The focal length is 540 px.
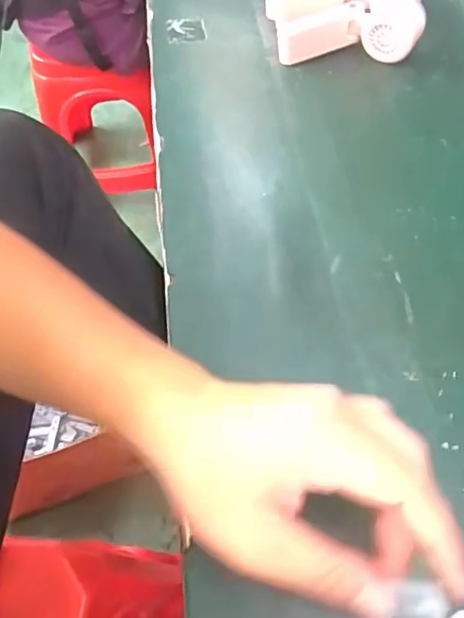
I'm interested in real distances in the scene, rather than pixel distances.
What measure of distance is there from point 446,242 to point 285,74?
0.899 feet

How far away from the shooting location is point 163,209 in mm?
478

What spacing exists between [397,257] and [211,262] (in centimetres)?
15.2

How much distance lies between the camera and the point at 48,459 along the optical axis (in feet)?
2.90

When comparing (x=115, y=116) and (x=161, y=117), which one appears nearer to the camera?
(x=161, y=117)

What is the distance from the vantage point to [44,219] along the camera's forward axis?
1.487ft

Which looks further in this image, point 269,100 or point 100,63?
point 100,63

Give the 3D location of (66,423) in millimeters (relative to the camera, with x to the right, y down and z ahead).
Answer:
(-303, 205, 1061)

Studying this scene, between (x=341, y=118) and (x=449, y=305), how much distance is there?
226 mm

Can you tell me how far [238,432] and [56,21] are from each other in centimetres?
99.5

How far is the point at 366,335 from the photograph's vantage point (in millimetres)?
402

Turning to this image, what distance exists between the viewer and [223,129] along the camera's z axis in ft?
1.72

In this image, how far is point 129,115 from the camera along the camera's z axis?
166.9 cm

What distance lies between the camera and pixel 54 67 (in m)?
1.12

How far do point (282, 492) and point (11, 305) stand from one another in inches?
7.07

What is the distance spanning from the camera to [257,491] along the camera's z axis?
0.832ft

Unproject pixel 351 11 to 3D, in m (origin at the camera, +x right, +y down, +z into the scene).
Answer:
(0.132, -0.331, 0.559)

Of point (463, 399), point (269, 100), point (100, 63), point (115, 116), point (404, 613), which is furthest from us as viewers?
point (115, 116)

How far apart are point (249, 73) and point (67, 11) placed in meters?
0.61

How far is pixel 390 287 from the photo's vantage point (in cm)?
42.0

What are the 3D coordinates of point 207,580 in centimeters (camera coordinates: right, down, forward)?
(-1.3, 15.0, 33.3)

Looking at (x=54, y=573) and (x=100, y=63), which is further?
(x=100, y=63)

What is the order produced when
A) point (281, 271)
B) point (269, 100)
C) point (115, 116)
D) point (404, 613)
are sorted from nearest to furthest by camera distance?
point (404, 613), point (281, 271), point (269, 100), point (115, 116)
